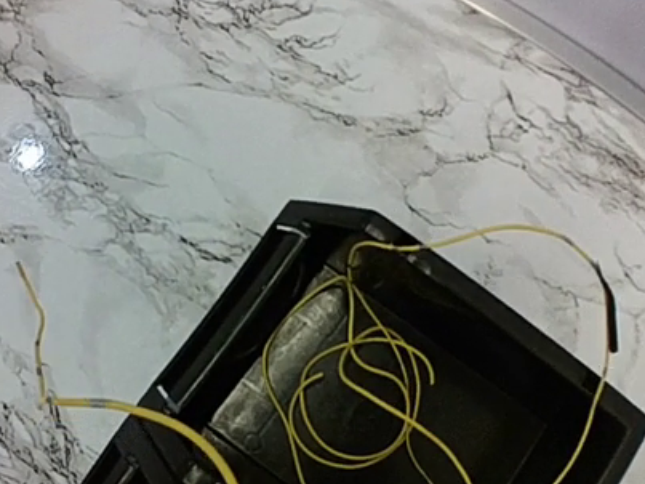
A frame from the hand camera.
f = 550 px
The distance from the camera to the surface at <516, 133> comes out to 30.3 centimeters.
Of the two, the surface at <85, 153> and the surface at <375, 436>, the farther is the surface at <85, 153>.
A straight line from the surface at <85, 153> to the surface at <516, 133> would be 24.7 centimeters long.
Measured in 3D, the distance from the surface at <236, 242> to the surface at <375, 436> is 12.0 centimeters.
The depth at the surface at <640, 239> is 28.8 centimeters.
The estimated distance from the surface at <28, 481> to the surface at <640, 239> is 36.7 centimeters.
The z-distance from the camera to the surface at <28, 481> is 24.2 centimeters.
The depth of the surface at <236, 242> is 28.1 centimeters.
